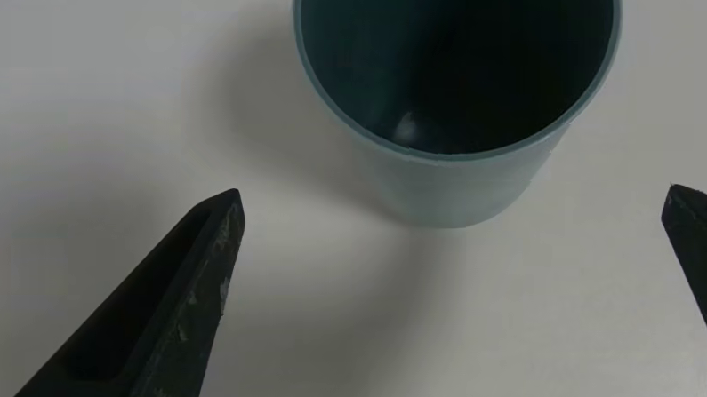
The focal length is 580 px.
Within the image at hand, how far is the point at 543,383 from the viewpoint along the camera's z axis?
8.06 inches

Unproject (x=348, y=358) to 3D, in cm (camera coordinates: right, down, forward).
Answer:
(-0.2, 6.1, 21.8)

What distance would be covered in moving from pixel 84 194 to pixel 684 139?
0.246m

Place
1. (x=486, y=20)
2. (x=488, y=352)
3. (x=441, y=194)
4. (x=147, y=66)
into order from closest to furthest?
1. (x=441, y=194)
2. (x=486, y=20)
3. (x=488, y=352)
4. (x=147, y=66)

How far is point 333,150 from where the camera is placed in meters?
0.237

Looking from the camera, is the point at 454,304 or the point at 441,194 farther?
the point at 454,304

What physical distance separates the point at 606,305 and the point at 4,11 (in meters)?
0.290

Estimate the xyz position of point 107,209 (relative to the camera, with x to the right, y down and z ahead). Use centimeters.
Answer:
(-10.1, 0.5, 24.6)

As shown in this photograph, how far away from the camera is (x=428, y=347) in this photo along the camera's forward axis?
0.702 ft

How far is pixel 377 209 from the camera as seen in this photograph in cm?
22.9

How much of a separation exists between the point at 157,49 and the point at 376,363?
0.164 m

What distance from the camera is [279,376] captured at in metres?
0.221

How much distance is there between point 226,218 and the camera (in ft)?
0.366

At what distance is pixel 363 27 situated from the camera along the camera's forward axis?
17.5 centimetres

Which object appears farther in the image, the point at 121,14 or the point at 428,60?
the point at 121,14

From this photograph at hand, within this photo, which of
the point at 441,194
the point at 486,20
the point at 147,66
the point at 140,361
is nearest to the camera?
the point at 140,361

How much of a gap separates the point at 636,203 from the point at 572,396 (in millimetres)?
78

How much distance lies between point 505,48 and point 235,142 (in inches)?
4.56

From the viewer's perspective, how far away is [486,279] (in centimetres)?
21.6

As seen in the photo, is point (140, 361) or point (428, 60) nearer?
point (140, 361)

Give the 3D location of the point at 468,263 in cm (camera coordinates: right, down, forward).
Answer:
(4.5, 2.5, 21.8)

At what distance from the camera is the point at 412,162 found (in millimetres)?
118

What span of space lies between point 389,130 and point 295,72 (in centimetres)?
4.9
